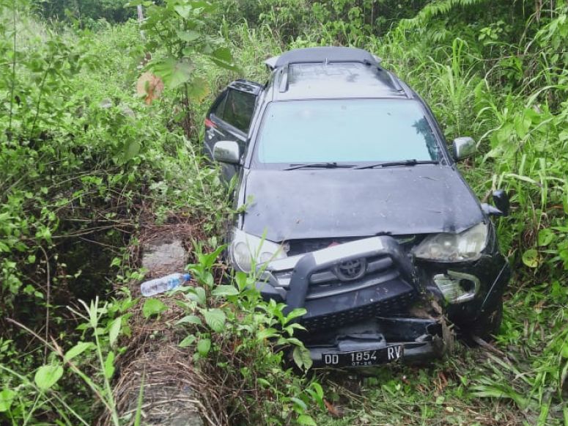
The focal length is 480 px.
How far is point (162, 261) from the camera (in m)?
3.291
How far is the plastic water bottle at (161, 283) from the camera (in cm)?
242.6
